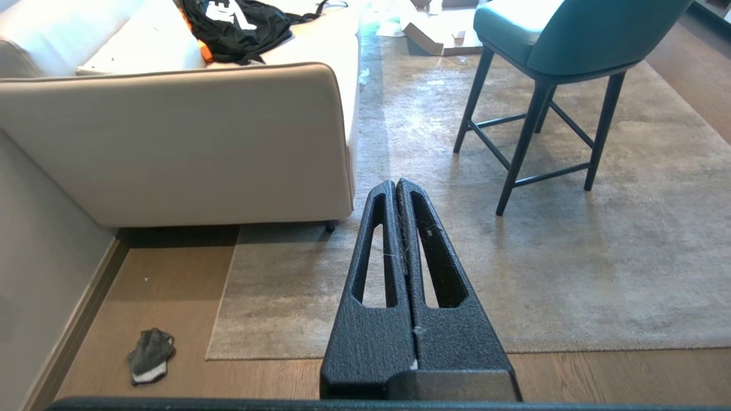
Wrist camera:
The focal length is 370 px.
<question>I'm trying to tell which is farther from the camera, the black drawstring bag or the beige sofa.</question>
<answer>The black drawstring bag.</answer>
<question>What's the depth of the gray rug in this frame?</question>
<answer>120.4 centimeters.</answer>
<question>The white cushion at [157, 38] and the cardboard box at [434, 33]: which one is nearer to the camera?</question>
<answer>The white cushion.</answer>
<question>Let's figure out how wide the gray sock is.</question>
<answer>11.3 centimeters.</answer>
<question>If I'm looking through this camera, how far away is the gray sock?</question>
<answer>103.9 centimeters.</answer>
